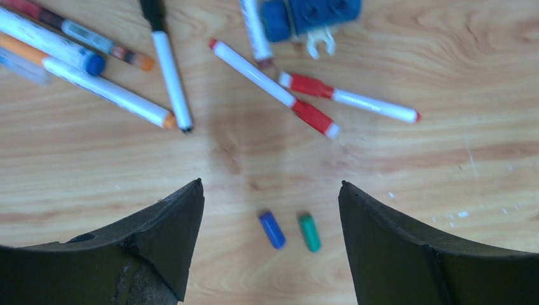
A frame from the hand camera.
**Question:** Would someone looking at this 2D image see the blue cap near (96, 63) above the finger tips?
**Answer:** Yes

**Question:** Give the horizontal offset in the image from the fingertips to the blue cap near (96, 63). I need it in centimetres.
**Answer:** Left 12.1 cm

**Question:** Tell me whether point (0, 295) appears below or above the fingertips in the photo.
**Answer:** Below

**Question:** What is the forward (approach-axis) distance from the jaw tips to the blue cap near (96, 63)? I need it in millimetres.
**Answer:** ~85 mm

